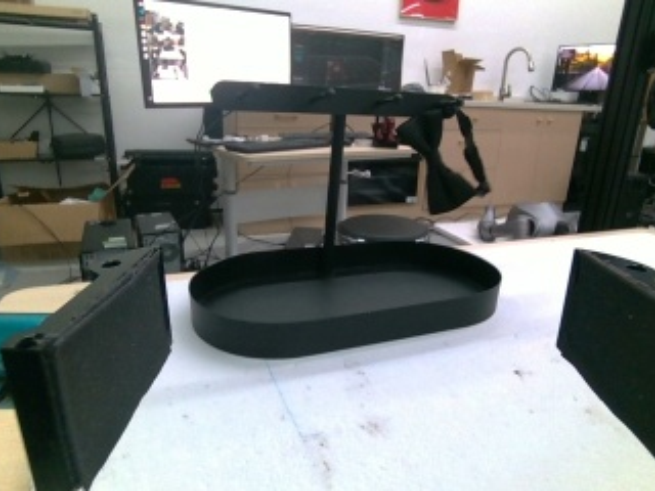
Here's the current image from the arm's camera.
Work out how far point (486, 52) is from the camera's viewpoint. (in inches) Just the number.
135.1
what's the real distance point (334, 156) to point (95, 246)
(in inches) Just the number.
50.1
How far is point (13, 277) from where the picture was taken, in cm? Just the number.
213.2
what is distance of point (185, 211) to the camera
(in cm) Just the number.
285.1
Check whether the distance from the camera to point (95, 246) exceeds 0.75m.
yep
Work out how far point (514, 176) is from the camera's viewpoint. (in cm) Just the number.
336.2
